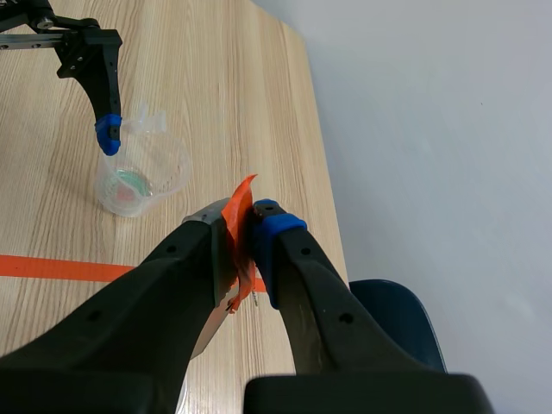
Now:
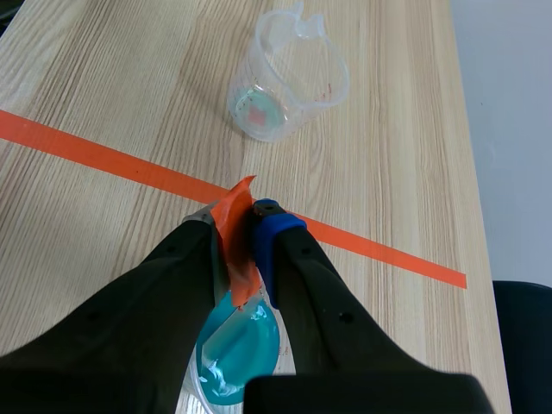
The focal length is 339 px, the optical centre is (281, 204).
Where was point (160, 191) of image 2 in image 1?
[41, 280]
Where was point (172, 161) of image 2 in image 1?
[49, 251]
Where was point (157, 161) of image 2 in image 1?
[35, 254]
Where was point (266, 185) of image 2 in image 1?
[138, 252]
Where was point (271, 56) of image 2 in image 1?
[134, 137]
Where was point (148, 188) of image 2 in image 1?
[29, 279]
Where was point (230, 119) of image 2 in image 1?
[100, 202]
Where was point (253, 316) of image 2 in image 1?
hidden
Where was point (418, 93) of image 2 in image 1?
[277, 138]
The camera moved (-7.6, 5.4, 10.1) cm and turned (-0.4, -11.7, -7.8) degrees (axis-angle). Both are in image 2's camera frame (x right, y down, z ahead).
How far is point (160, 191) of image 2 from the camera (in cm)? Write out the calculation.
Same point in image 1: (41, 280)
Lens distortion: small
Without the rotation = (41, 280) rotated by (0.4, 11.7, 7.8) degrees = (126, 244)
Shift in y = 244 - 191 = 53 px
Pixels from centre = 244 - 204 = 40 px
Depth = (focal length * move down - pixels from centre * move ahead) / shift = (339 * 5.4 - 40 * 10.1) / 53 = (1830.6 - 404) / 53 = 1426.6 / 53 = 26.9 cm
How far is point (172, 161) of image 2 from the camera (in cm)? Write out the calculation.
Same point in image 1: (49, 251)
Lens distortion: small
Without the rotation = (49, 251) rotated by (0.4, 11.7, 7.8) degrees = (136, 220)
Shift in y = 220 - 161 = 59 px
Pixels from centre = 220 - 204 = 16 px
Depth = (focal length * move down - pixels from centre * move ahead) / shift = (339 * 5.4 - 16 * 10.1) / 59 = (1830.6 - 161.6) / 59 = 1669 / 59 = 28.3 cm
